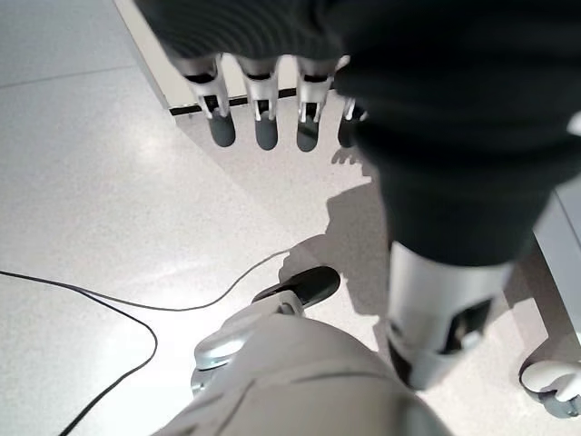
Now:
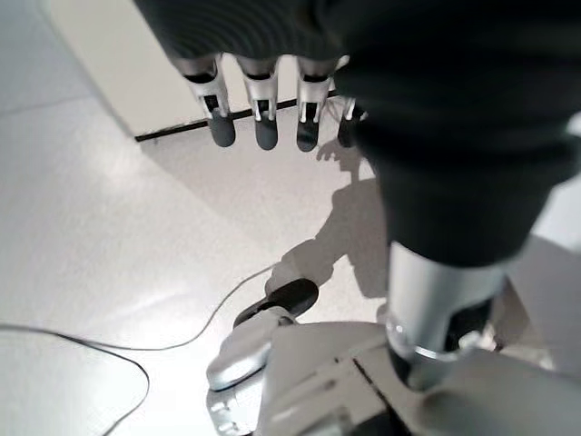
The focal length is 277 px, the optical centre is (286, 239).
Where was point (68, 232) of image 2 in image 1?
[101, 196]
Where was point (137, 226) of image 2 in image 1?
[166, 197]
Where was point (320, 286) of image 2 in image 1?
[342, 276]
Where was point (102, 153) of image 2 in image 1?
[139, 123]
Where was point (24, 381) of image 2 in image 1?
[48, 333]
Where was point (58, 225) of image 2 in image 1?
[92, 189]
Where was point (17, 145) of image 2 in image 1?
[61, 109]
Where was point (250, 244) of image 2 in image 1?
[274, 226]
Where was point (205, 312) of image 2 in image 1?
[224, 288]
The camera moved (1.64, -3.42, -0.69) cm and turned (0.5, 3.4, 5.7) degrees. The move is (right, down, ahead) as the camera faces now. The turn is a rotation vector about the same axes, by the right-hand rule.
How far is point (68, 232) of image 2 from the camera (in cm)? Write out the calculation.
Same point in image 1: (101, 196)
Lens distortion: small
Corrected for the turn = (101, 196) rotated by (-0.5, -3.4, -5.7) degrees = (73, 217)
Disparity in y = 217 − 232 = -15 px
Pixels from centre = 217 − 239 = -22 px
Depth = (focal length × move down − pixels from centre × move ahead) ÷ disparity = (277 × (-3.42) − (-22) × (-0.69)) ÷ (-15) = (-947.34 − 15.18) ÷ (-15) = -962.52 ÷ (-15) = 64.2 cm
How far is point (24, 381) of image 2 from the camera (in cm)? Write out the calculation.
Same point in image 1: (48, 333)
Lens distortion: small
Corrected for the turn = (48, 333) rotated by (-0.5, -3.4, -5.7) degrees = (29, 366)
Disparity in y = 366 − 381 = -15 px
Pixels from centre = 366 − 239 = 127 px
Depth = (focal length × move down − pixels from centre × move ahead) ÷ disparity = (277 × (-3.42) − 127 × (-0.69)) ÷ (-15) = (-947.34 − (-87.63)) ÷ (-15) = -859.71 ÷ (-15) = 57.3 cm
